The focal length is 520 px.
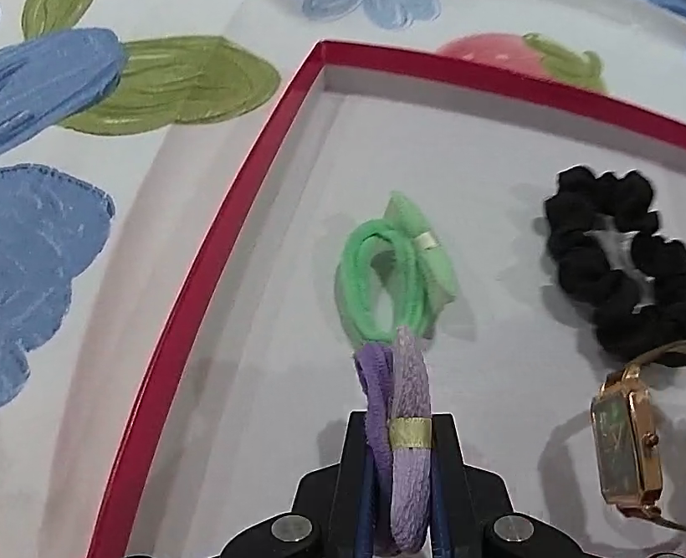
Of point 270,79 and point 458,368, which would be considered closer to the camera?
point 458,368

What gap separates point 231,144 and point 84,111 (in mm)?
73

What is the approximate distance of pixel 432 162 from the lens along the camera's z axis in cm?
21.3

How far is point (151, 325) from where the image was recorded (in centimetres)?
16.4

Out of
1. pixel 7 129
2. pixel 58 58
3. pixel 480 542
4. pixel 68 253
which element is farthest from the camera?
pixel 58 58

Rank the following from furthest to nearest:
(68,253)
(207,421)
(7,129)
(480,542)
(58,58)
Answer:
(58,58)
(7,129)
(68,253)
(207,421)
(480,542)

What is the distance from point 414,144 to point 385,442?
0.149 metres

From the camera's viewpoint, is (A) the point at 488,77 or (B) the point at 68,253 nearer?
(B) the point at 68,253

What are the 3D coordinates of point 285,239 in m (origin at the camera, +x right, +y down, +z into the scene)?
(-0.021, -0.014, 0.184)

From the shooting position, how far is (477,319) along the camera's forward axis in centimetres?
17.4

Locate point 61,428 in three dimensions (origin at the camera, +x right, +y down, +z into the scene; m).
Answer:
(-0.089, 0.045, 0.140)

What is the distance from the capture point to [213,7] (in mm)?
250

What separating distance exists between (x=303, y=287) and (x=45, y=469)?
0.105 meters

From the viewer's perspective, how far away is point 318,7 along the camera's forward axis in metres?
0.263

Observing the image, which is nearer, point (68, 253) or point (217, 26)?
point (68, 253)

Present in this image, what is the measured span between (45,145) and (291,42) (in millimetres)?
134

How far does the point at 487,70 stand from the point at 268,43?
112 millimetres

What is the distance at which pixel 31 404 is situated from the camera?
14.1 centimetres

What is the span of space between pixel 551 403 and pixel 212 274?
11.8 cm

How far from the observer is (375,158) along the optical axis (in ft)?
0.694

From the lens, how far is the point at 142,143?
0.199 meters

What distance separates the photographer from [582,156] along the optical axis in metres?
0.221

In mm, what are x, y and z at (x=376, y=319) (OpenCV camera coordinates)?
(11, 13, 167)
